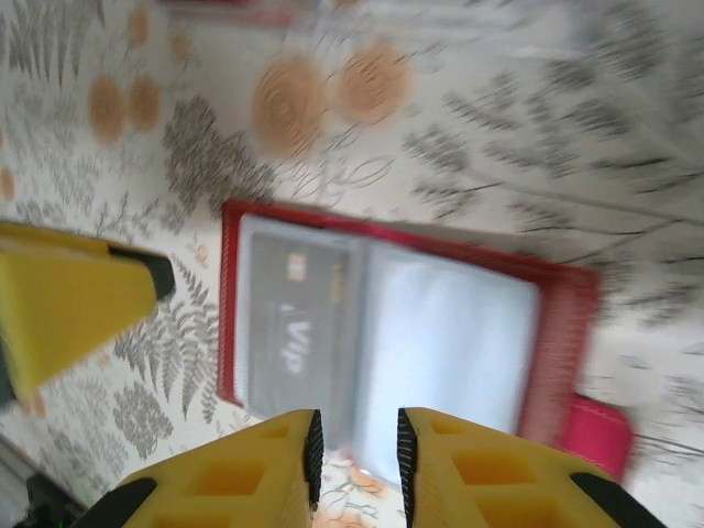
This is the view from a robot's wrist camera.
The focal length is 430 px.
Prompt: Depth to the holder at (x=567, y=331), please. Report lengths in centimetres. Return JSON.
Response: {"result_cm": 13.1}

Prompt: camera to the dark grey credit card at (x=292, y=331) distance pls
Report lengths in centimetres. Return JSON.
Response: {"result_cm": 18.3}

Prompt: Pixel (x=311, y=103): how much farther than pixel (x=637, y=116) (centimetres)? Return JSON.
Response: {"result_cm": 5.8}

Prompt: Is pixel (x=684, y=344) more distant from the camera than 6 centimetres? Return JSON.
Response: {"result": true}

Prompt: Is pixel (x=437, y=237) at a shallower depth than pixel (x=174, y=392)? Return JSON.
Response: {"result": true}

